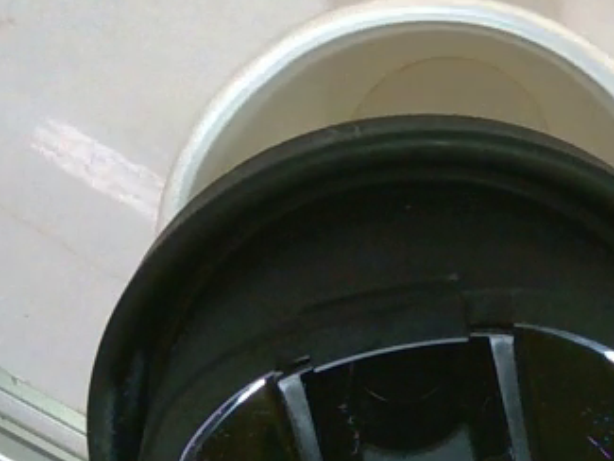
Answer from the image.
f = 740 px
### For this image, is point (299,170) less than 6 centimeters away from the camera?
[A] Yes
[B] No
[B]

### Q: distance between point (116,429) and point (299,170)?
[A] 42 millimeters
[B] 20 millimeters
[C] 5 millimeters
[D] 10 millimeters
[A]

